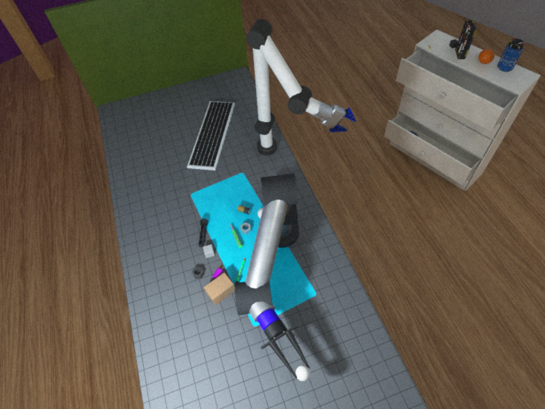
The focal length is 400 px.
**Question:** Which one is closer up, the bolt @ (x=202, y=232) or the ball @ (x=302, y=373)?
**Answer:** the ball

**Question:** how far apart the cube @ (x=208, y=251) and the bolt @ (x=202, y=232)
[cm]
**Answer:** 10 cm

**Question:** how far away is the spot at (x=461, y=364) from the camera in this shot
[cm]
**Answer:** 196 cm

